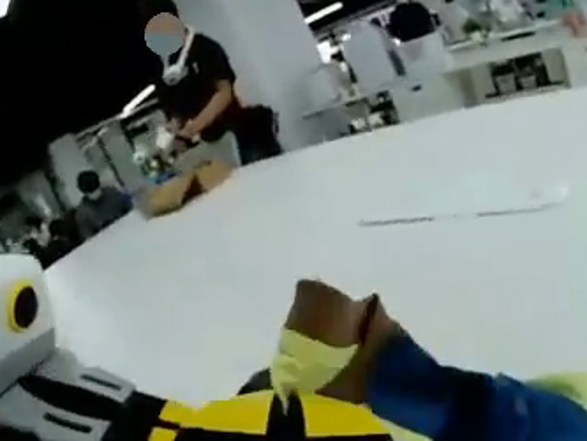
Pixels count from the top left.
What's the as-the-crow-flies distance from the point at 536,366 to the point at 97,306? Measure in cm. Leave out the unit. 75.9
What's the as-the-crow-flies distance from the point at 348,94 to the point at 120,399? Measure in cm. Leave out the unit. 257.1
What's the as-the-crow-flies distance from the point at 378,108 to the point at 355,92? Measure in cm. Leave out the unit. 82.4
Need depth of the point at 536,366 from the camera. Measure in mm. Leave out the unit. 205
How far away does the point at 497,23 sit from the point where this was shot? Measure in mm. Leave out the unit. 4307
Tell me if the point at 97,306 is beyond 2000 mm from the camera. no
